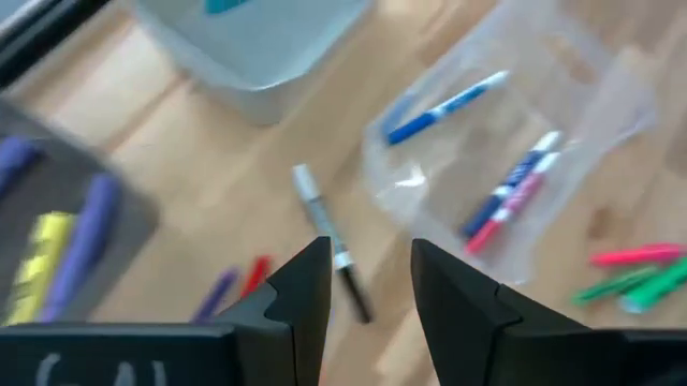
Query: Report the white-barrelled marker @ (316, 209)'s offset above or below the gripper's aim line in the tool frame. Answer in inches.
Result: down 1.9 in
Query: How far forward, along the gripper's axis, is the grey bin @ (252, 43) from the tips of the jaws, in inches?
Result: 9.3 in
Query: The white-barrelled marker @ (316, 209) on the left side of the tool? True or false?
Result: true
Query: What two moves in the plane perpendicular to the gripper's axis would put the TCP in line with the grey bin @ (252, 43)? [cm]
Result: left 9.4 cm and up 7.9 cm
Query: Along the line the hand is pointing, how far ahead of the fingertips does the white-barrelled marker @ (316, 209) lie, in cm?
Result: 16.1 cm
